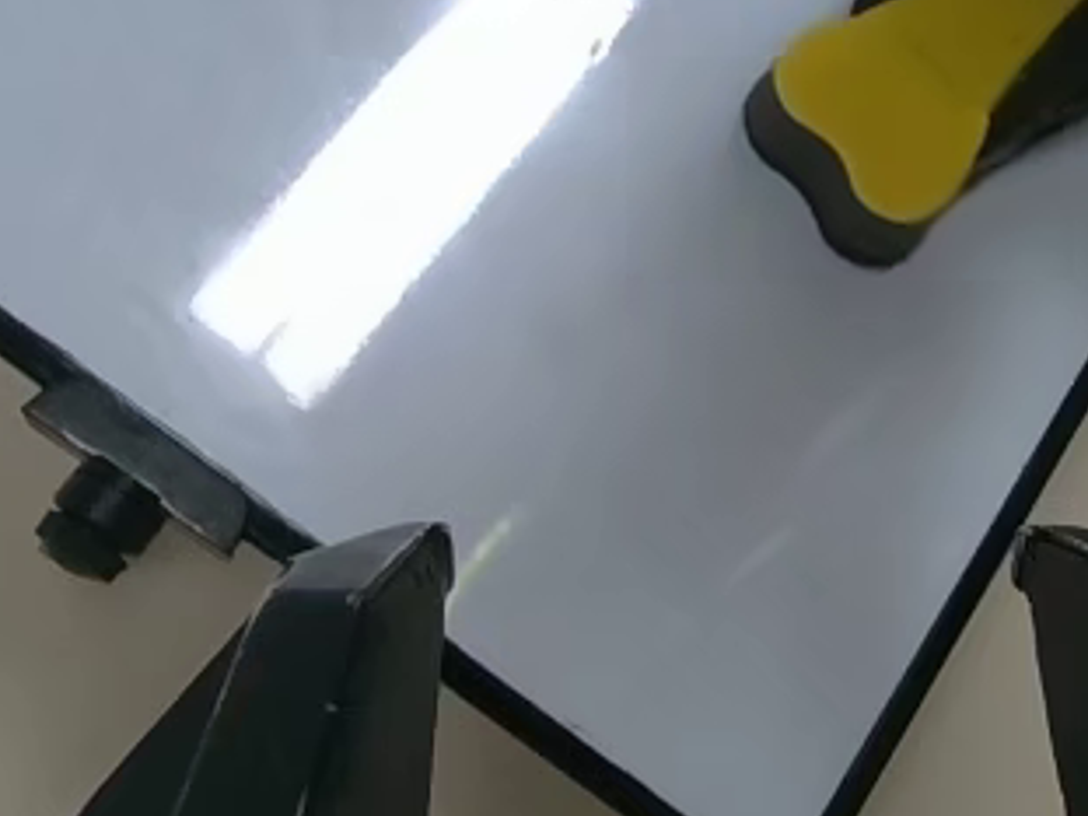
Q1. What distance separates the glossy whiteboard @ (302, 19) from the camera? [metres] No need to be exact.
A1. That's 0.19 m.

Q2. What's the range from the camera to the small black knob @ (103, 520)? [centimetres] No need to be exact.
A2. It's 17 cm away.

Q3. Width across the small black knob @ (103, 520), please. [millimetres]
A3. 12 mm or so.

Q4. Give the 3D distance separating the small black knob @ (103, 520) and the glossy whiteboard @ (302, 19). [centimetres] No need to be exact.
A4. Around 7 cm.

